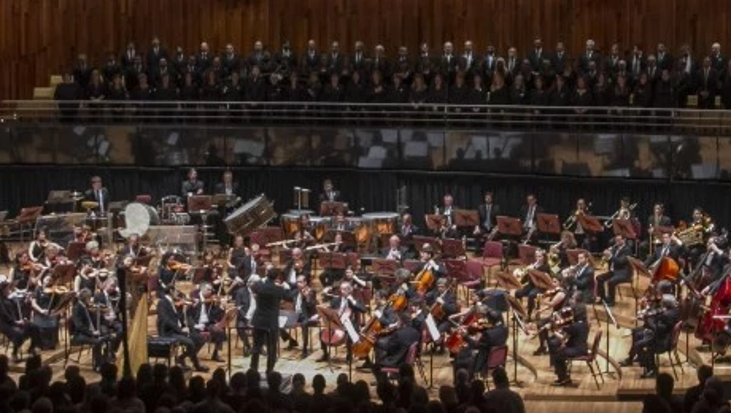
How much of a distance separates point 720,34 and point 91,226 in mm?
10007

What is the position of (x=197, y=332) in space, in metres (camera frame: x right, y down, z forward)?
(-1.73, 1.31, 18.02)

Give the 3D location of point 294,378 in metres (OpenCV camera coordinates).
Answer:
(-0.50, 1.23, 12.43)

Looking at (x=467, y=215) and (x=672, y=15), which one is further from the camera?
(x=672, y=15)

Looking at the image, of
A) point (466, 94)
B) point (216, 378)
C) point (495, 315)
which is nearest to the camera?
point (216, 378)

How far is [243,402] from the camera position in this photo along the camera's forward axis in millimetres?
10811

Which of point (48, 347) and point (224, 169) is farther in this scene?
point (224, 169)

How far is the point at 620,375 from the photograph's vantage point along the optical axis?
17594 mm

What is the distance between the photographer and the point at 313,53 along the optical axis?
25415mm

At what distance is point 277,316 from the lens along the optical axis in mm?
17997

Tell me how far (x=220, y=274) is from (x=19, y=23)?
10.4 m

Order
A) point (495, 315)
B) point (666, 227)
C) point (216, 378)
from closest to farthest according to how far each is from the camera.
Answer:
point (216, 378) → point (495, 315) → point (666, 227)

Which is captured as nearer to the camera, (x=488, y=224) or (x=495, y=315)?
(x=495, y=315)

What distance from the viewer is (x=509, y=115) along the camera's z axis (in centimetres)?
2423

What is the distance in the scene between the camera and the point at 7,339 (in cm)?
1902

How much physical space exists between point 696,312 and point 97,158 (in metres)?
10.6

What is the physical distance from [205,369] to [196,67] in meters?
8.25

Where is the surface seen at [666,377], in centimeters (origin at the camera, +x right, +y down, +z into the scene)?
(191, 108, 1112)

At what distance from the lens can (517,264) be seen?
22739mm

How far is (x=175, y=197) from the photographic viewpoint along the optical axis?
23727 mm

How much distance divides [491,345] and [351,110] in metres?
8.62

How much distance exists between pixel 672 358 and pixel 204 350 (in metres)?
5.02

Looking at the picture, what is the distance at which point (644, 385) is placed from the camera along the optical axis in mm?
17176
